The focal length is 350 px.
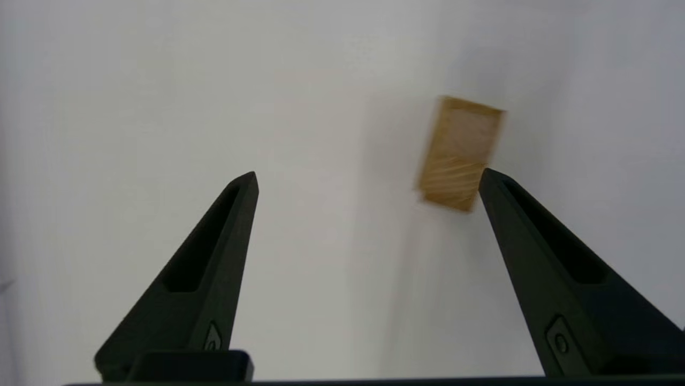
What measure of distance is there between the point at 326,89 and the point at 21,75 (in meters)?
0.266

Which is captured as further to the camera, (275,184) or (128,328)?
(275,184)

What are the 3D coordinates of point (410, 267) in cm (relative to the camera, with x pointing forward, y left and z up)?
(25.4, -4.6, -5.1)

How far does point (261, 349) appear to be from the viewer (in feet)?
0.977

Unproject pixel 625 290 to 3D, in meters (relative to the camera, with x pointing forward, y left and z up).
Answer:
(0.075, -0.061, -0.020)

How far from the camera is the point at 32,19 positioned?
0.275 metres

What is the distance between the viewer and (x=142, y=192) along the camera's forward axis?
28.9 cm

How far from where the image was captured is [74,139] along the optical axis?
0.957 feet

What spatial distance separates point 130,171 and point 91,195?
5.0 centimetres

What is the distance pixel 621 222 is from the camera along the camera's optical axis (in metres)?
0.218

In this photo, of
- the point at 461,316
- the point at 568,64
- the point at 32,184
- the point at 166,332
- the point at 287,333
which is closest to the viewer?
the point at 166,332

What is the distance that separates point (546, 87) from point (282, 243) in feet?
0.693

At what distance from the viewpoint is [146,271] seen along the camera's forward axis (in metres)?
0.306

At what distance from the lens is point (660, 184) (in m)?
0.210

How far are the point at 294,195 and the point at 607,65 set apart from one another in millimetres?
217

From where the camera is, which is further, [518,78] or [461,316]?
[461,316]

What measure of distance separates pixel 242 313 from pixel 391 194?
16.5cm

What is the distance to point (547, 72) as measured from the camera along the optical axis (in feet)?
0.687

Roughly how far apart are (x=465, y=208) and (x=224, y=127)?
182mm

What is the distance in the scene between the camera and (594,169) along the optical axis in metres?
0.215

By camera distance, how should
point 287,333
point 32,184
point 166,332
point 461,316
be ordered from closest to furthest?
point 166,332 < point 461,316 < point 287,333 < point 32,184

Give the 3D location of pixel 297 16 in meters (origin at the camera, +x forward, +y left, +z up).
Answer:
(0.233, 0.034, 0.123)

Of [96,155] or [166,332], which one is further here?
[96,155]
